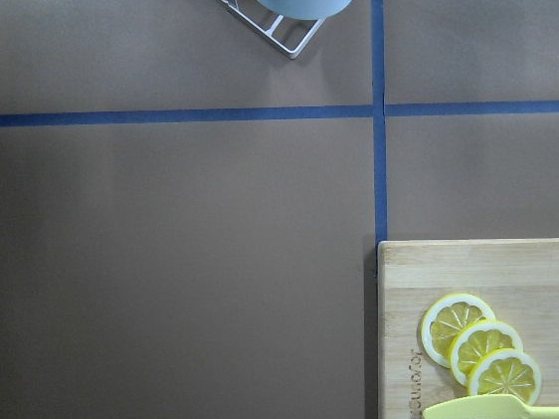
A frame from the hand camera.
What distance is there between the point at (343, 343) and the pale yellow plastic knife at (510, 409) in centimeters? Round it.
Answer:
14
Find the depth of the pale yellow plastic knife at (510, 409). In centimeters, please. Round it.
Answer:
35
distance from camera to the point at (490, 65) in centimeters? Round it.
Answer:
37
Quick one: depth of the point at (373, 104) in centimeters? Round it.
Answer:
38
If I'm looking through this camera, how far away is the point at (275, 83) in centimeters? Round it.
Answer:
38
distance camera the point at (343, 343)
In centimeters, please. Round it.
Answer:
37
Any idea how far the point at (359, 56) is from the point at (490, 65) in centimeters? Round it.
Answer:
11
